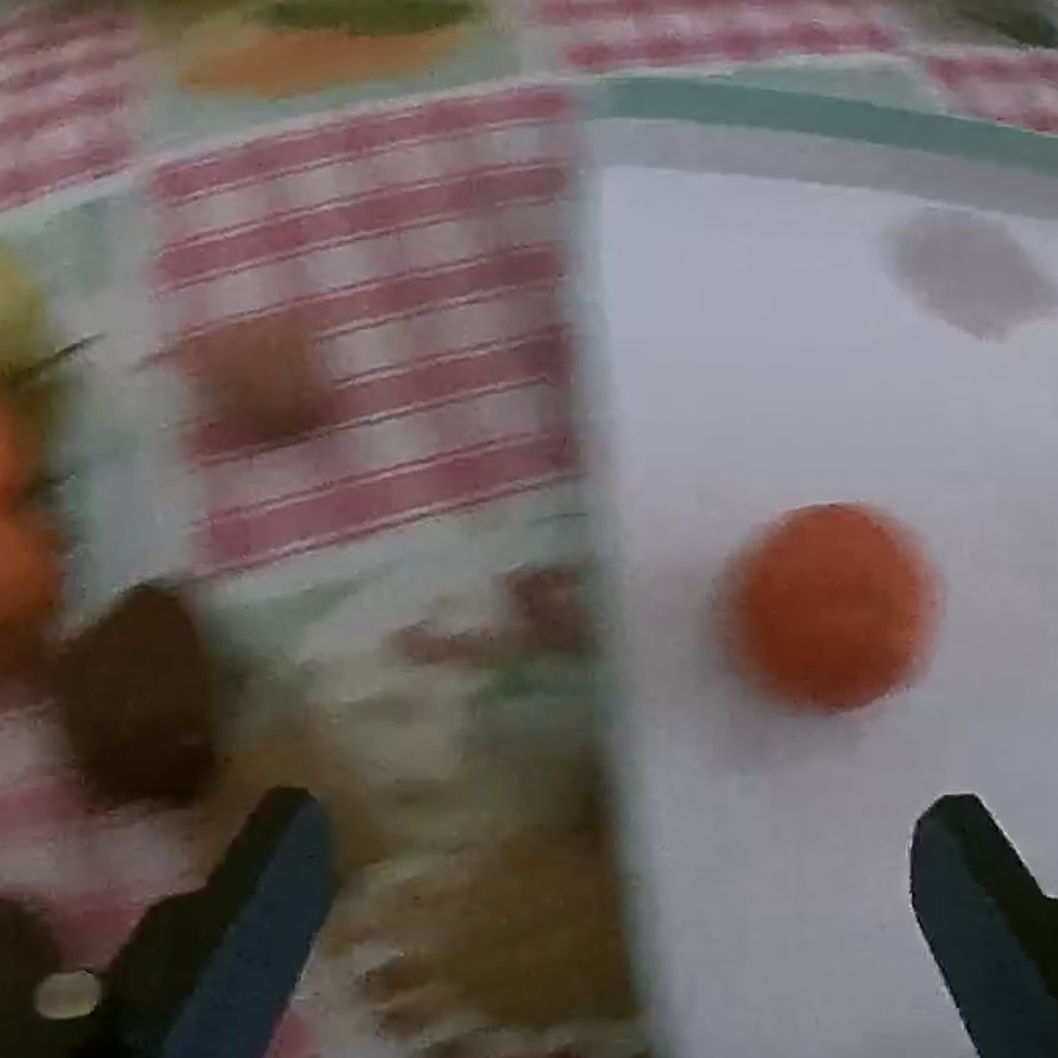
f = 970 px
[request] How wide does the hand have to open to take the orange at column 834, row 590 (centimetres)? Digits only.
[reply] 3.9
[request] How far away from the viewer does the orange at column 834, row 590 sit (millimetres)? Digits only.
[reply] 169
